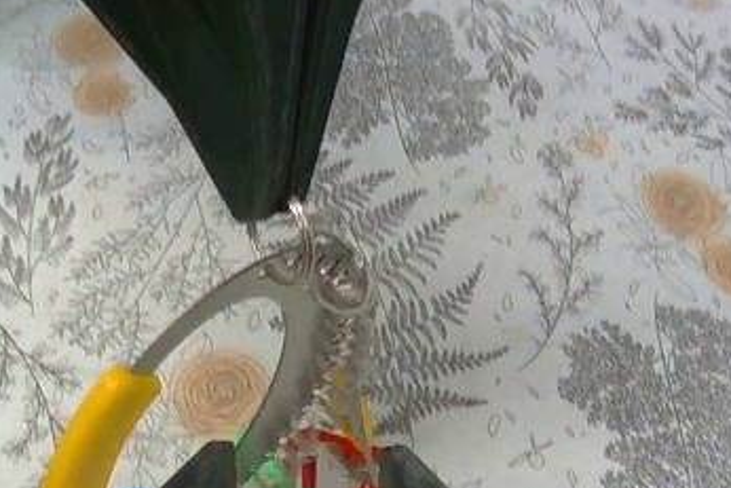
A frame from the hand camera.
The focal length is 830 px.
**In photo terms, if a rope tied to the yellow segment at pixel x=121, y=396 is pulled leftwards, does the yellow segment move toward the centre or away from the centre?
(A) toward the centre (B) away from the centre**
B

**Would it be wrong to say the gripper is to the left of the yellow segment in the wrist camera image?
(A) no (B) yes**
B

